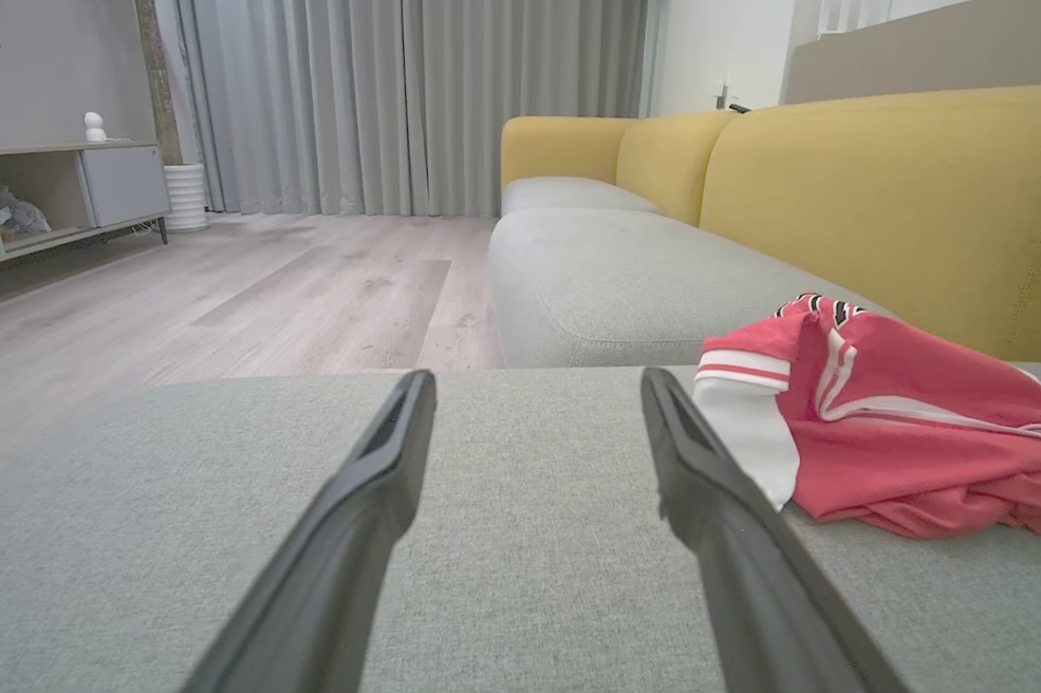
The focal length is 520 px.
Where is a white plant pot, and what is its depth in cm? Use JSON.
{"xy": [184, 176], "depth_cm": 273.3}
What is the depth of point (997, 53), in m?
0.972
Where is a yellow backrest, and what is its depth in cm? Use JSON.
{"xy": [997, 206], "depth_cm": 67.2}
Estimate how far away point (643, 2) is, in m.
3.300
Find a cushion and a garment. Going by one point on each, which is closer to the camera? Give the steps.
Cushion: at (616, 282), depth ≈ 80.7 cm
Garment: at (936, 451), depth ≈ 26.8 cm
Comparison: 26.8 < 80.7
Closer to the camera: garment
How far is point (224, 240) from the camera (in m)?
2.673
